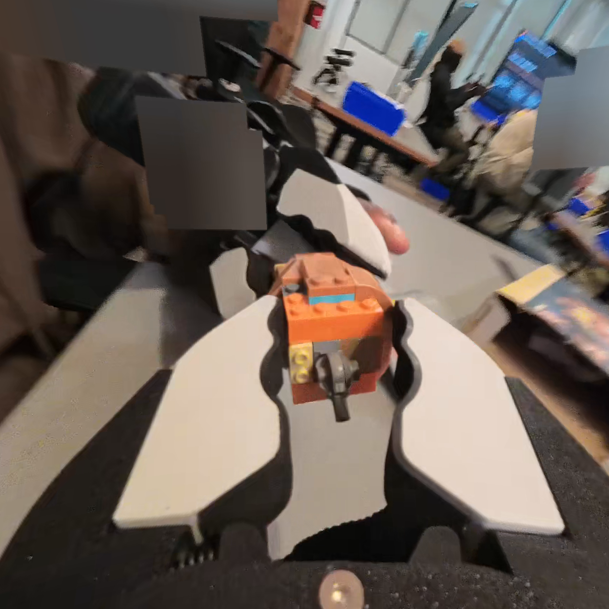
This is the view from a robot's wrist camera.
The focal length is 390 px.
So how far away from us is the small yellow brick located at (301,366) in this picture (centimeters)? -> Around 13.5 centimeters.
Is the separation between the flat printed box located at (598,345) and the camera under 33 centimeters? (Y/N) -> N.
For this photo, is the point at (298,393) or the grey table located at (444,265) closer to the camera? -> The point at (298,393).
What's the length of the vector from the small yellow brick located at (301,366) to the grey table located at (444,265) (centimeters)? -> Around 58.5 centimeters.
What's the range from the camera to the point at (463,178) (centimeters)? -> Around 246.1 centimeters.
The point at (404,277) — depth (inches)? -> Around 22.1 inches.
